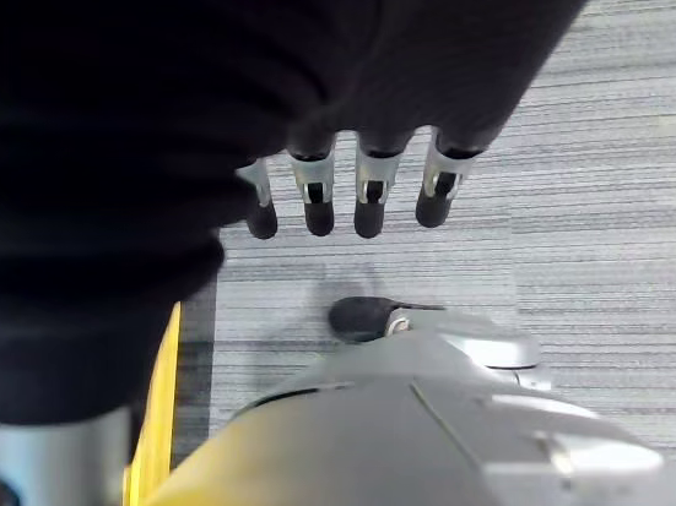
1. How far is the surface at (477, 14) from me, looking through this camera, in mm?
70 mm or so.
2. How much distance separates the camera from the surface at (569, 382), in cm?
52.2 cm from the camera.
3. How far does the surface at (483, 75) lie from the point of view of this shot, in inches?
Maybe 3.5 in.
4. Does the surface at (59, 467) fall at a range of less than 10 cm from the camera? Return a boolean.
True
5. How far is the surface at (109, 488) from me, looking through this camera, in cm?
Roughly 6.9 cm from the viewpoint.
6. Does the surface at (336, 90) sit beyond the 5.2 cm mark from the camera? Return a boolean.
True
